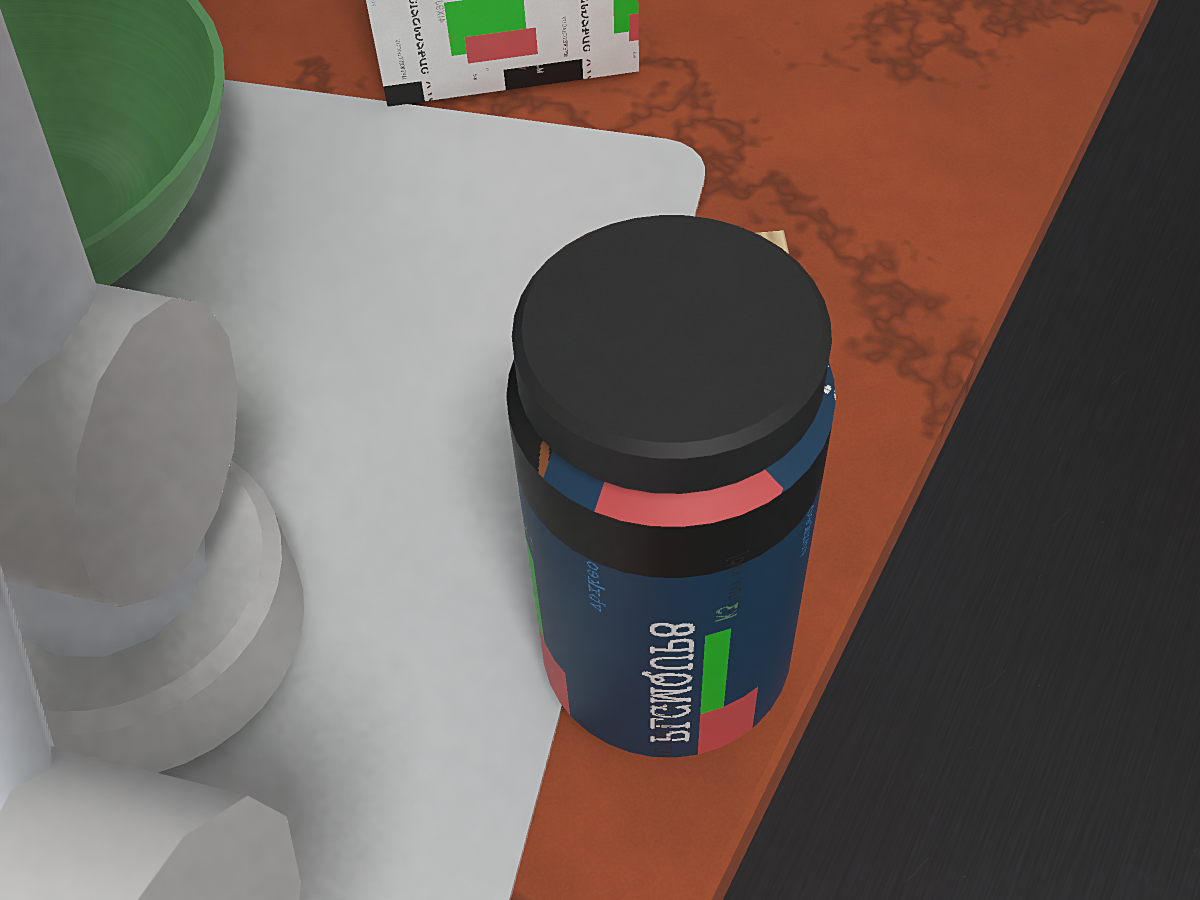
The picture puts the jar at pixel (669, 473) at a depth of 24.3 centimeters.
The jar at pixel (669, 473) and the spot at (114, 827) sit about 12.7 centimeters from each other.
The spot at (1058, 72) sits 49.5 centimeters from the camera.
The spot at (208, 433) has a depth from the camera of 30.5 centimeters.
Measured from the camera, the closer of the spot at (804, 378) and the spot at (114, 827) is the spot at (114, 827).
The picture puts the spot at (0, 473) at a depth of 25.9 centimeters.
